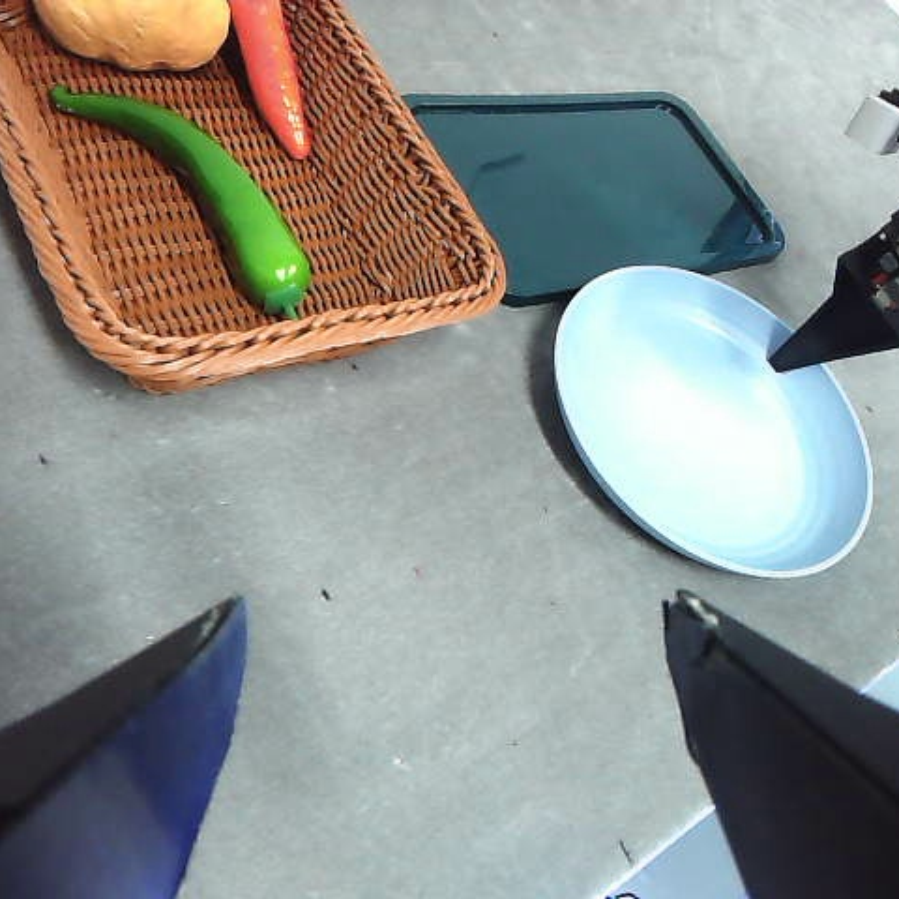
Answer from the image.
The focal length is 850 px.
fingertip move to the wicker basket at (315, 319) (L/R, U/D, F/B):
5.7 centimeters to the left, then 0.3 centimeters up, then 21.8 centimeters forward.
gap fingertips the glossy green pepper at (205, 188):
32.3 centimeters.
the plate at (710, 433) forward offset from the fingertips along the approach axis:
34.1 centimeters.
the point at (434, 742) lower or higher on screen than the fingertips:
Lower.
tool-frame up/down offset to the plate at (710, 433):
8.8 centimeters down.
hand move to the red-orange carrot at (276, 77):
9.6 centimeters to the left, then 9.8 centimeters up, then 37.3 centimeters forward.
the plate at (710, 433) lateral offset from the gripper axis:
14.2 centimeters to the right.
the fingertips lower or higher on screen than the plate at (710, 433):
Lower.
